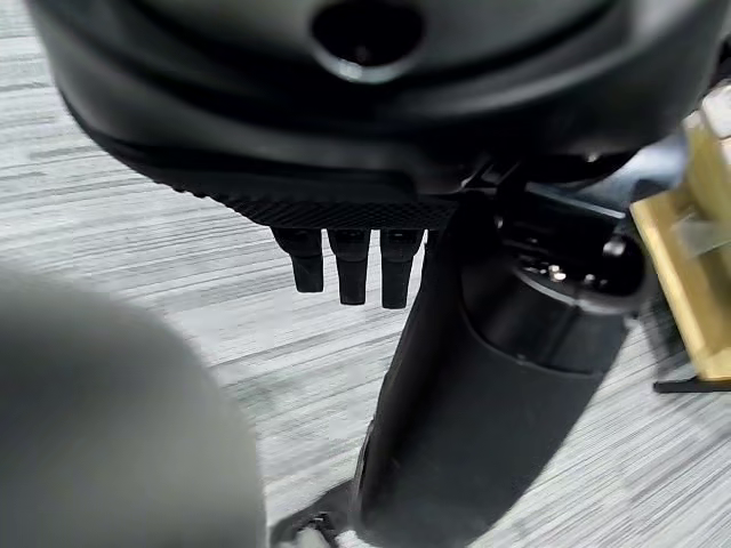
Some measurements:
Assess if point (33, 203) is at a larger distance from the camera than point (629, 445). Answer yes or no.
no
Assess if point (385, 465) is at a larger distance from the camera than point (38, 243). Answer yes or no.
no
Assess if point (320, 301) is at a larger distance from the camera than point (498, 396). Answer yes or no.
yes
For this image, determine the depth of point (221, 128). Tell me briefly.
Point (221, 128) sits 0.052 m from the camera.
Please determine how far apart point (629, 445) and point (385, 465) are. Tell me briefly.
In the real scene, point (629, 445) and point (385, 465) are separated by 0.898 m, point to point.
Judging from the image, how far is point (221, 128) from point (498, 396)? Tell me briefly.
As the crow flies, point (221, 128) to point (498, 396) is 0.062 m.
